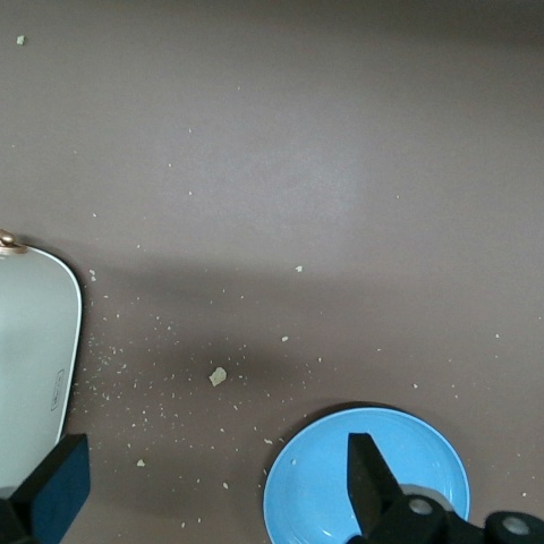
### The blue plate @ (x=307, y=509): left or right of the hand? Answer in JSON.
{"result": "right"}

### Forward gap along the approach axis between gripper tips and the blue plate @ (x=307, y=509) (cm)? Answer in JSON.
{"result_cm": 26.0}

